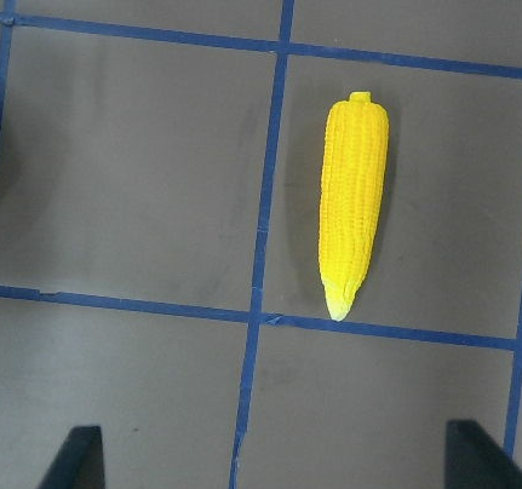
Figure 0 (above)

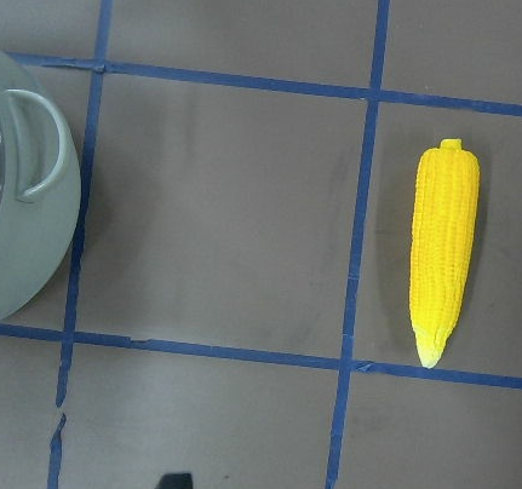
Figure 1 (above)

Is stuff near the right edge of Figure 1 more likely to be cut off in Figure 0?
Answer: no
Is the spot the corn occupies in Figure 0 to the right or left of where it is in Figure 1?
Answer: left
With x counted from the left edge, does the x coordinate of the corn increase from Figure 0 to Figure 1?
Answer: yes
